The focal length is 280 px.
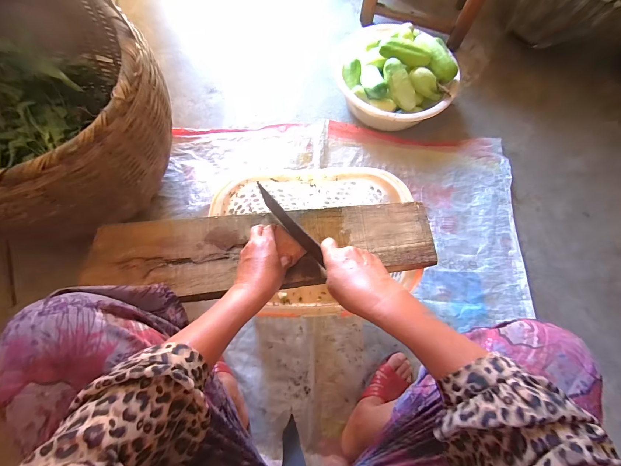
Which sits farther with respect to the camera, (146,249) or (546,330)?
(146,249)

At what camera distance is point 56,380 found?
0.272 meters

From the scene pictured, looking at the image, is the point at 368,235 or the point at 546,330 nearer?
the point at 546,330

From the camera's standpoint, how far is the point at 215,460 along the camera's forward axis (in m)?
0.338

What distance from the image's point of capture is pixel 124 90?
47.4 cm

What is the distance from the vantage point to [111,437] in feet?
0.757

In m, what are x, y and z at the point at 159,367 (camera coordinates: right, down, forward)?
(-0.144, 0.128, 0.271)

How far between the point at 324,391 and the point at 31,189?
67.0 cm

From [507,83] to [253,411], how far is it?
4.673 ft

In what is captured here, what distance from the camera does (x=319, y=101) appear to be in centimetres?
97.2

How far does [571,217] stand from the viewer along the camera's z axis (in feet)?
2.838

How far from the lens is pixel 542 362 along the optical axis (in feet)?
1.060

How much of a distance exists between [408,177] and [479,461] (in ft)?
2.254

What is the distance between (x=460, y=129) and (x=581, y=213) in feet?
1.468

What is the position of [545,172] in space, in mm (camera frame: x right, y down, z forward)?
(759, -195, 917)

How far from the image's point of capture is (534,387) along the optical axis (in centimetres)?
26.6

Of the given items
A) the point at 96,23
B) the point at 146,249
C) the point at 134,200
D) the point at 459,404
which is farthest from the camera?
the point at 96,23

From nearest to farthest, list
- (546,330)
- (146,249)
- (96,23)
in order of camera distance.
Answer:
(546,330), (146,249), (96,23)

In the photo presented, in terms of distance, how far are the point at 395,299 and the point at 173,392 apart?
0.247m

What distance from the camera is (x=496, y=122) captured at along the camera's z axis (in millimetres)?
1000

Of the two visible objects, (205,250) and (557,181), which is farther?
(557,181)

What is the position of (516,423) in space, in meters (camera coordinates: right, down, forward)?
(0.179, 0.165, 0.246)

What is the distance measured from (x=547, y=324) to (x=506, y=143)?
0.793 metres
